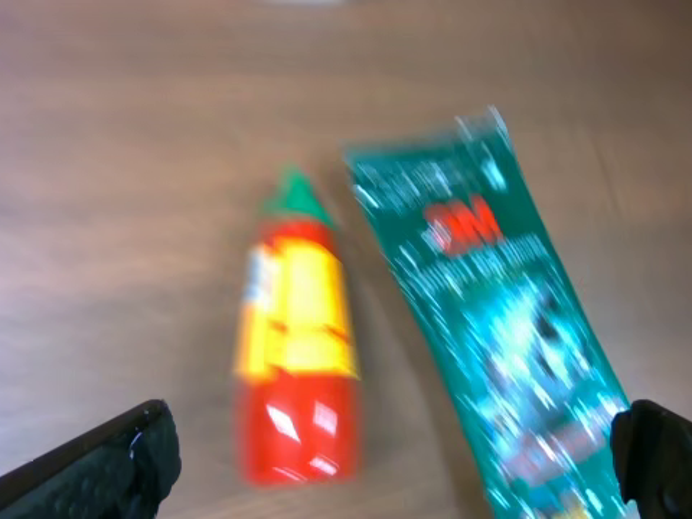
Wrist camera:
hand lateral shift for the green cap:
0.066 m to the left.
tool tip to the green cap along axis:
0.200 m.
